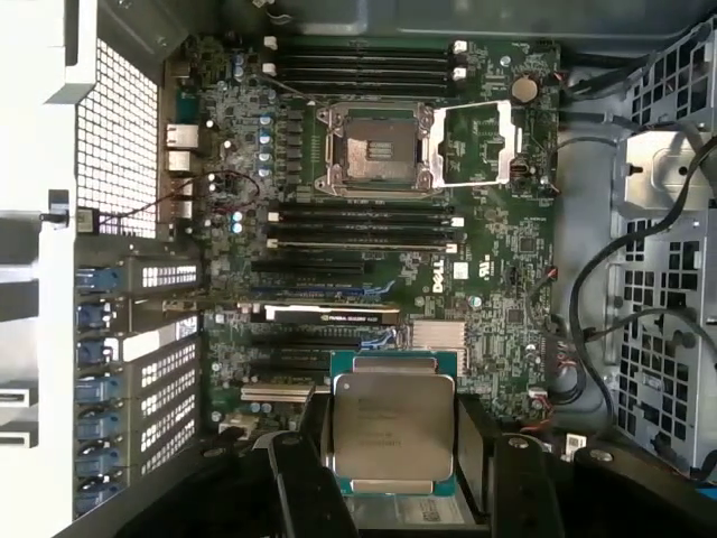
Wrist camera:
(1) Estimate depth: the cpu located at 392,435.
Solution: About 15.7 centimeters
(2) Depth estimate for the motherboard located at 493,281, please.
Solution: About 36.2 centimeters
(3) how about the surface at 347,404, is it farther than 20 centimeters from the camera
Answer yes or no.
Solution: No
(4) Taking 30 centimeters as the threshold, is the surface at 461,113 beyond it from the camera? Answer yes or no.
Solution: Yes
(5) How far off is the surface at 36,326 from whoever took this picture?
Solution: About 38.2 centimeters
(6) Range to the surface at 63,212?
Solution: About 21.0 centimeters
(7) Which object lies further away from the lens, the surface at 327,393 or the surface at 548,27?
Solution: The surface at 548,27
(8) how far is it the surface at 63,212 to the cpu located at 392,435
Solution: About 18.5 centimeters
